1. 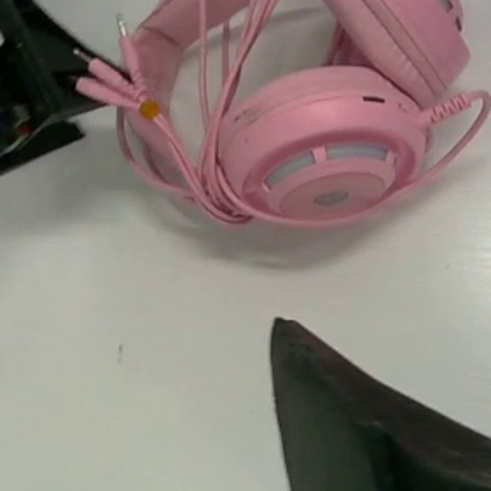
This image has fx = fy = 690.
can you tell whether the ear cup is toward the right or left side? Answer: right
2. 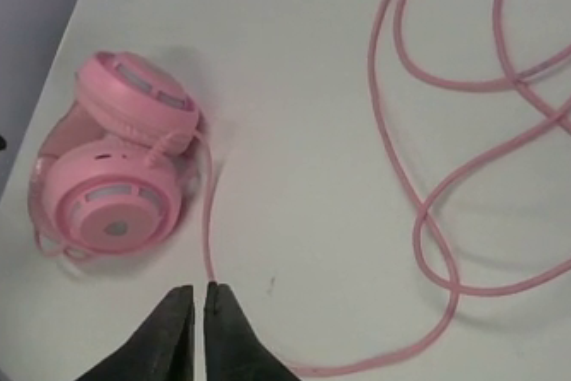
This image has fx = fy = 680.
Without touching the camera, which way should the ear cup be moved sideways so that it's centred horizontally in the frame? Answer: right
